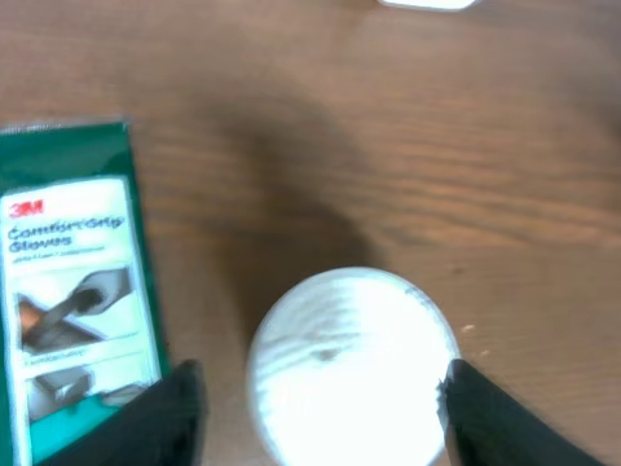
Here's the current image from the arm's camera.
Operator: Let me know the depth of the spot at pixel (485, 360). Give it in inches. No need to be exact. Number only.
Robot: 10
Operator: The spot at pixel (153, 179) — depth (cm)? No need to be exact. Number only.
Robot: 25
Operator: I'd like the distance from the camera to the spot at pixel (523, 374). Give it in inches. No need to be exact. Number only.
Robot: 10
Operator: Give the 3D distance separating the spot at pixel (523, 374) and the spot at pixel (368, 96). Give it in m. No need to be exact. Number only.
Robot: 0.21
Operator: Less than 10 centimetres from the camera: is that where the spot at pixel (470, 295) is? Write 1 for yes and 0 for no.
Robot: 0
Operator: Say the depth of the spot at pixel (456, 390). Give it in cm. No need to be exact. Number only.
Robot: 8
